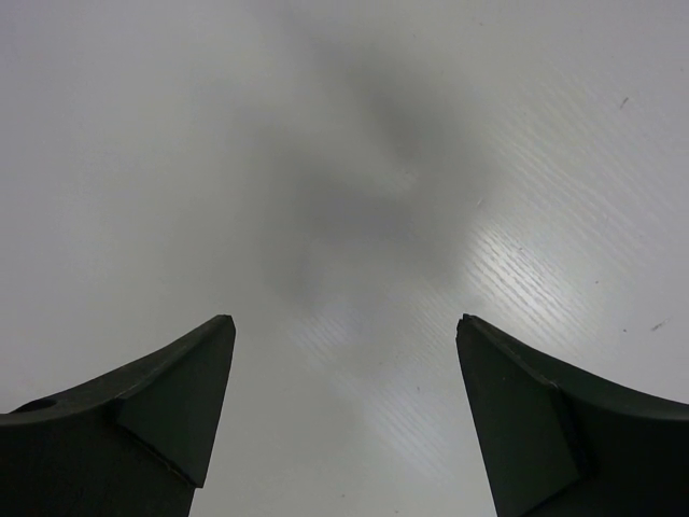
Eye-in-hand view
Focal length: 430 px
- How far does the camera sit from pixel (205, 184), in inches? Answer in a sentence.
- From the viewpoint of this photo, pixel (205, 184) is 11.3 inches away.
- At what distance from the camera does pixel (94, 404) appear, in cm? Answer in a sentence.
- The camera is separated from pixel (94, 404) by 7.4 centimetres.
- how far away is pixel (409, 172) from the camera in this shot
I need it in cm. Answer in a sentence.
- Pixel (409, 172) sits 26.1 centimetres from the camera.
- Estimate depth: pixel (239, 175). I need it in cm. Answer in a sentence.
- From where the picture was taken, pixel (239, 175) is about 28.0 centimetres away.
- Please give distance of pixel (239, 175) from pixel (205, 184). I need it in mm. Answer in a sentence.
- Measured in 3D, the distance from pixel (239, 175) to pixel (205, 184) is 26 millimetres.
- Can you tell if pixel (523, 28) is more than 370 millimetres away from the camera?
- nope
